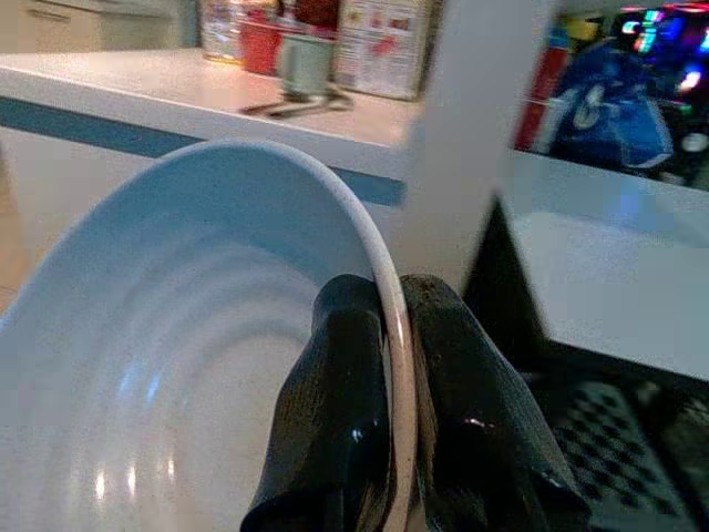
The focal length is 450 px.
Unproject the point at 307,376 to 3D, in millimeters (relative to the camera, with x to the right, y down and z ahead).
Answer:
(-7, 17, 66)

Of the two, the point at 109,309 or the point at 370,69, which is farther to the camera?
the point at 370,69

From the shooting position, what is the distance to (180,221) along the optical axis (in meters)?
0.153

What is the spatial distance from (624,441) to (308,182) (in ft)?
3.484

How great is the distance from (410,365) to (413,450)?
0.013 metres

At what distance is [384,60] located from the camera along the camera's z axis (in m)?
0.767

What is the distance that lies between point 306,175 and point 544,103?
103.8 centimetres

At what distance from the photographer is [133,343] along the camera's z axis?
0.531 ft

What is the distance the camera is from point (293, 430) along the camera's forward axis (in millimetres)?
61

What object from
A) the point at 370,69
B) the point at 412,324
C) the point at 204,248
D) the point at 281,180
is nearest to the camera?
the point at 412,324

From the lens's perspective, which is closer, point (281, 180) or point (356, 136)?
point (281, 180)

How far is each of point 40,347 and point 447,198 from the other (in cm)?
39.0

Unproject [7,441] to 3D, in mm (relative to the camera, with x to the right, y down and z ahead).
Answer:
(-112, 59, 144)

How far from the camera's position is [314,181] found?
10.9 centimetres

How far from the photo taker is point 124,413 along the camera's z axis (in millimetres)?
157

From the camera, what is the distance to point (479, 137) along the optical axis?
0.435 metres

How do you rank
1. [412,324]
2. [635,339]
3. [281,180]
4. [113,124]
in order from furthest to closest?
[113,124] → [635,339] → [281,180] → [412,324]

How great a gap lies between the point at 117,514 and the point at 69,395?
0.045 meters

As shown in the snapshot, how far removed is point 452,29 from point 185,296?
354 millimetres

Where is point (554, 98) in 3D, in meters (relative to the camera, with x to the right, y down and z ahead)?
(0.446, -0.362, 1.002)

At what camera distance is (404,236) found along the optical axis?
50.7 cm

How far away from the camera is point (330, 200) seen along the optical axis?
0.343 feet
